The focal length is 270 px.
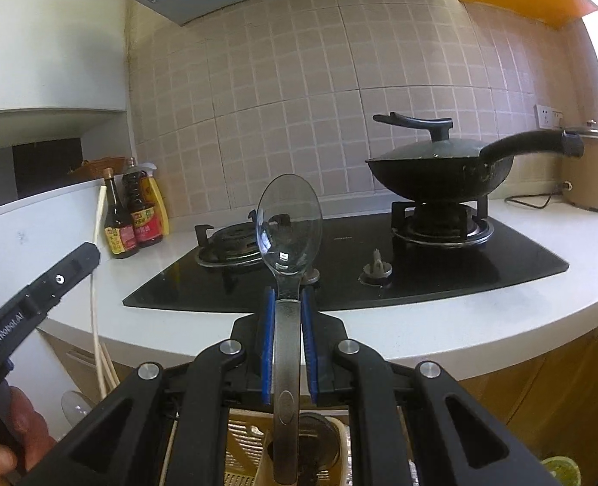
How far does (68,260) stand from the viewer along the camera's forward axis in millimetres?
117

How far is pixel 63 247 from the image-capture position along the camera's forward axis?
50.9cm

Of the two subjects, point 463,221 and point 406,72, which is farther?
point 406,72

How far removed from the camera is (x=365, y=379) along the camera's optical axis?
6.7 centimetres

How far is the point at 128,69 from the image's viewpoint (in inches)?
27.52

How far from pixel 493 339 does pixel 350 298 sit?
17.8 centimetres

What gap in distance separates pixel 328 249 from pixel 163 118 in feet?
2.409

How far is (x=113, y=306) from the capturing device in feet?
1.215

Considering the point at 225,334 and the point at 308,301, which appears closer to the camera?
the point at 308,301

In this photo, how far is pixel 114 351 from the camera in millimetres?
288

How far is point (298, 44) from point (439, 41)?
1.444ft

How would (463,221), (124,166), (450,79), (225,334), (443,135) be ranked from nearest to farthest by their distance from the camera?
(225,334) → (463,221) → (443,135) → (450,79) → (124,166)

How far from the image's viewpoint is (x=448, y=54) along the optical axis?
1.819 ft

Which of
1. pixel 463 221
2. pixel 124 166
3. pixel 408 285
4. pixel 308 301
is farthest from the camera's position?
pixel 124 166

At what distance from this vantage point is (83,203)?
0.582 metres

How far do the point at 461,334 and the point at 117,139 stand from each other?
112.1 cm

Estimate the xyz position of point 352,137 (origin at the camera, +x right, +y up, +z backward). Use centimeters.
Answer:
(15.3, 29.8, -69.9)

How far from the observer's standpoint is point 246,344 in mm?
84

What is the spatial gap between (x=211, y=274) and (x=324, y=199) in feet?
1.409

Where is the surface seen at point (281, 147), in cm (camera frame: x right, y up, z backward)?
(-5.0, 28.0, -73.9)

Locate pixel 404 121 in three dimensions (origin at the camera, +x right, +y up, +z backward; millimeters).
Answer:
(178, 199, -383)

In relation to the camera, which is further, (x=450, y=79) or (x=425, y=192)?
(x=450, y=79)

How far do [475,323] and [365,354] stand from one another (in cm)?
22.3
